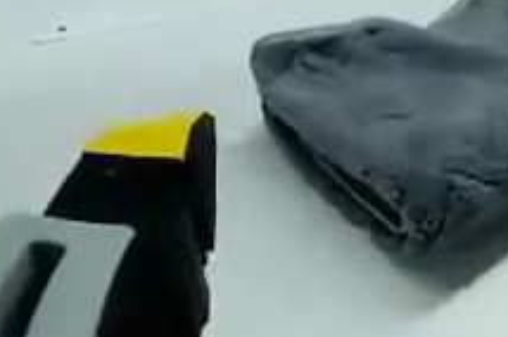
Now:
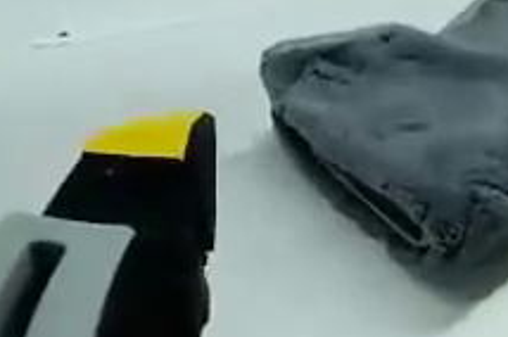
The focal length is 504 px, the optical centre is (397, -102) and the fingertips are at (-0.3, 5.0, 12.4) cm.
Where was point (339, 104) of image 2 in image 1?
[323, 93]
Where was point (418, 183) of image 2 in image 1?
[398, 171]
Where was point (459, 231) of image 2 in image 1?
[436, 218]
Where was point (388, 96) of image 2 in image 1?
[371, 86]
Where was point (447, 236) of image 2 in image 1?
[424, 222]
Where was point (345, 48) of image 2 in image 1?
[334, 41]
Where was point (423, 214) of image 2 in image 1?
[400, 200]
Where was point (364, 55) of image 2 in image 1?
[350, 48]
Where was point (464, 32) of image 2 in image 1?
[451, 25]
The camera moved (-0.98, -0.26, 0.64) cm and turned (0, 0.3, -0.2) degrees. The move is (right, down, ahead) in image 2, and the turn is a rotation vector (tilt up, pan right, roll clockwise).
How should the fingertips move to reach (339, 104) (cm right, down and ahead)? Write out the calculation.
Match in image 1: (323, 93)
Lens distortion: noticeable, but triangulation still works here
With the camera's turn undone = (323, 93) rotated by (0, -0.3, 0.2) degrees = (320, 93)
Shift in x = 320 − 339 = -19 px
Pixels from centre = 320 − 397 = -77 px
Depth = (focal length × move right − pixels from centre × move ahead) / shift = (504 × (-0.98) − (-77) × 0.64) / (-19) = (-493.92 − (-49.28)) / (-19) = -444.64 / (-19) = 23.4 cm
Right of the camera ≈ -2.9 cm
Down from the camera ≈ 10.2 cm
From the fingertips = (right, down, depth) − fingertips = (-2.9, 10.2, 23.4) − (-0.3, 5.0, 12.4) = (-2.6, 5.2, 11.0) cm
Would closing now pinch that exact spot? no
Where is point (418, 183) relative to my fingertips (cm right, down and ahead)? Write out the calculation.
Match in image 1: (398, 171)
Lens distortion: too large to triangulate
Estimated depth ≈ 17.6 cm
Right of the camera ≈ 0.9 cm
Down from the camera ≈ 11.3 cm
From the fingertips = (right, down, depth) − fingertips = (0.9, 11.3, 17.6) − (-0.3, 5.0, 12.4) = (1.2, 6.3, 5.2) cm
Would closing now pinch that exact spot? no
